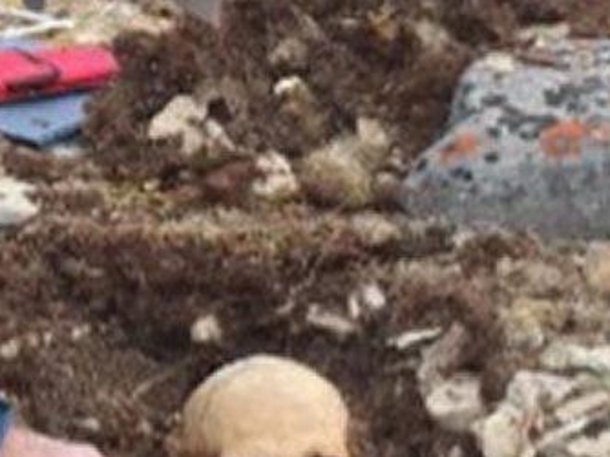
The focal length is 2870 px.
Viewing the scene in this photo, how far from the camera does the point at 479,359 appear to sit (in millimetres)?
5249

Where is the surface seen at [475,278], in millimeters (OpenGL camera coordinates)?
(327, -96, -5519)

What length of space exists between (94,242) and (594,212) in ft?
3.31

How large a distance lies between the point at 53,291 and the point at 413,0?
1454mm

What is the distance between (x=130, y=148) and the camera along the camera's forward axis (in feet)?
20.9

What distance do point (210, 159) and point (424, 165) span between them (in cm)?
53

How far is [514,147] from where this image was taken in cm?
587

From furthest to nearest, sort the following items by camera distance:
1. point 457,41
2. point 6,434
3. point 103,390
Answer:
point 457,41 > point 103,390 > point 6,434

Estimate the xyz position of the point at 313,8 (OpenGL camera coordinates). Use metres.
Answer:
(0.02, 0.52, -6.78)

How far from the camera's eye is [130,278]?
568 centimetres

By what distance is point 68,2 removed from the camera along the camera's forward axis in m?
7.37

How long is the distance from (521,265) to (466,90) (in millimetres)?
754

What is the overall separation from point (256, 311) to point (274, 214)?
415mm

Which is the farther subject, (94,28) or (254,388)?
(94,28)

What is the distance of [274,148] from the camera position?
6381 millimetres

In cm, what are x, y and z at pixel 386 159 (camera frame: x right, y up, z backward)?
(18, 15, -625)

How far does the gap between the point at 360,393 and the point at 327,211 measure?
76 cm

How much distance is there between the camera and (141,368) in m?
5.50

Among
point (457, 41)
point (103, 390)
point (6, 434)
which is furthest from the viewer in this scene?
point (457, 41)

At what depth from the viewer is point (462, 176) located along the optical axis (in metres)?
5.86

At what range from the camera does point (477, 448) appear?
5.04 m

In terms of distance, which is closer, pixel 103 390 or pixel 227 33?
pixel 103 390
